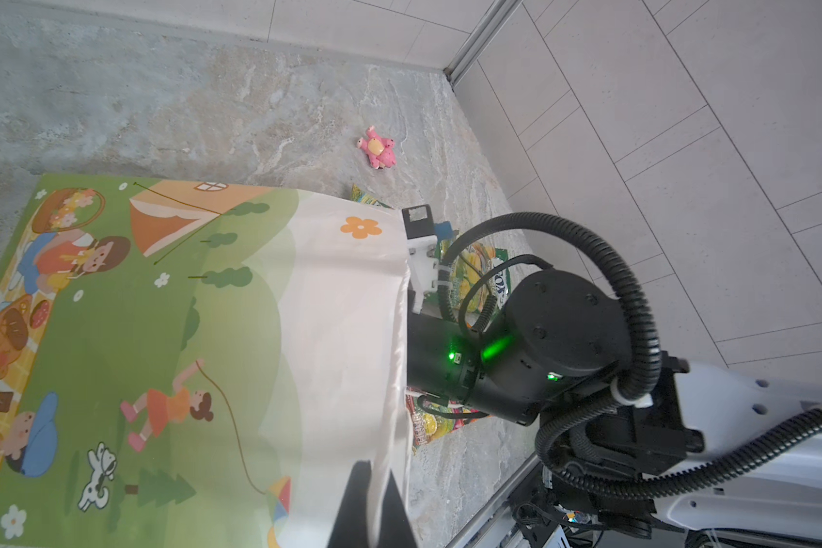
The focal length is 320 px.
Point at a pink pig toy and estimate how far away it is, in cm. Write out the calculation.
Location: (380, 147)
Edges: (364, 139), (395, 164)
Size in pixels = √((395 − 364)² + (164 − 139)²) = 40 px
True size ≈ 6.1 cm
Distance from the camera = focal length × true size ÷ size in pixels = 320 × 6.1 ÷ 40 = 48.8 cm
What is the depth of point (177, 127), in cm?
39.3
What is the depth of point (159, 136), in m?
0.378
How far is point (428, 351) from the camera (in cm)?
23.1
